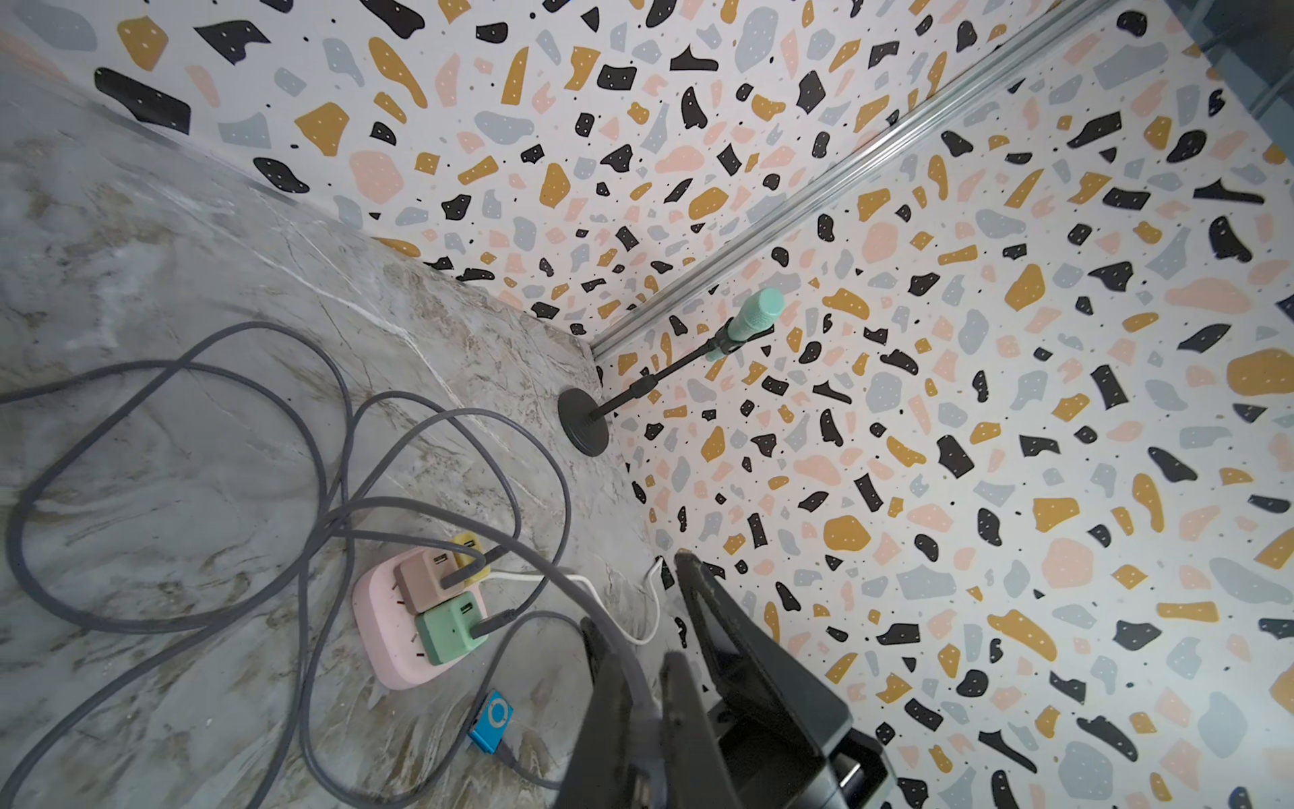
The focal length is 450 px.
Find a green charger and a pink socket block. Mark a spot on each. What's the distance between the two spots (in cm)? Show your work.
Green charger: pixel (447, 621), depth ≈ 35.0 cm
Pink socket block: pixel (388, 633), depth ≈ 34.8 cm
Offset in the image plane ≈ 4.5 cm
Depth offset = 35.0 - 34.8 = 0.2 cm
Total distance = √(offset in the image plane² + depth offset²) = √(4.5² + 0.2²) = 4.5 cm
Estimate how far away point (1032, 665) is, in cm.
56.8
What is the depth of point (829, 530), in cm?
70.0
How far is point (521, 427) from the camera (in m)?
0.615
